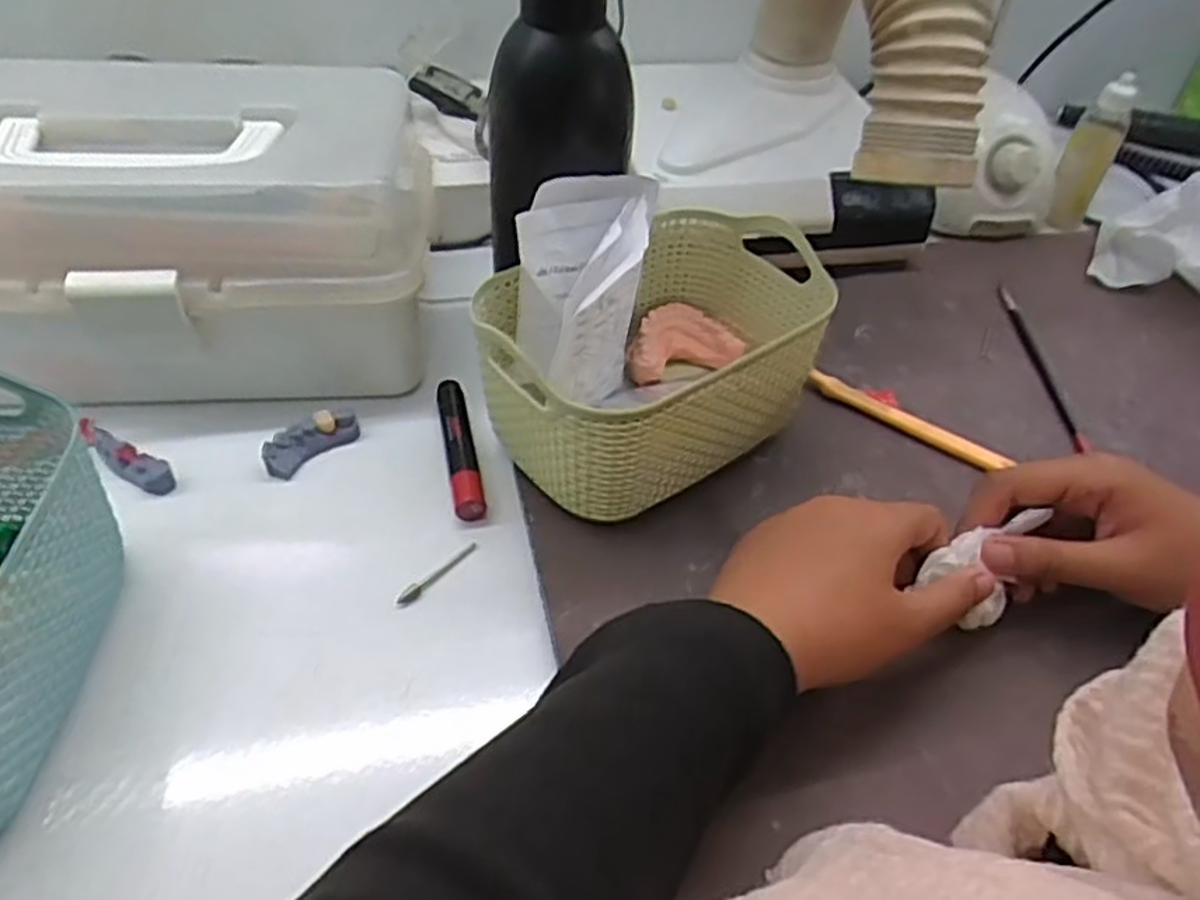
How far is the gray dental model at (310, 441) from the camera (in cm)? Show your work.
Edge pixels: (265, 467), (355, 415)
Actual span parallel to the image plane ≈ 5.3 cm
Span in pixels = √((355 - 265)² + (467 - 415)²) = 104 px
Focal length ≈ 840 px
Distance from the camera = focal length × actual span / span in pixels = 840 × 5.3 / 104 = 42.8 cm
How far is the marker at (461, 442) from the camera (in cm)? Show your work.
Edge pixels: (447, 379), (473, 522)
Actual span parallel to the image plane ≈ 7.4 cm
Span in pixels = √((473 - 447)² + (522 - 379)²) = 145 px
Distance from the camera = focal length × actual span / span in pixels = 840 × 7.4 / 145 = 42.9 cm
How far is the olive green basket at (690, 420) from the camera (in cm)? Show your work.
Edge pixels: (488, 418), (837, 291)
Actual span parallel to the image plane ≈ 18.9 cm
Span in pixels = √((837 - 488)² + (418 - 291)²) = 371 px
Distance from the camera = focal length × actual span / span in pixels = 840 × 18.9 / 371 = 42.8 cm
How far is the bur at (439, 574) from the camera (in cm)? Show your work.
Edge pixels: (396, 606), (475, 542)
Actual span parallel to the image plane ≈ 4.6 cm
Span in pixels = √((475 - 396)² + (606 - 542)²) = 102 px
Distance from the camera = focal length × actual span / span in pixels = 840 × 4.6 / 102 = 37.9 cm
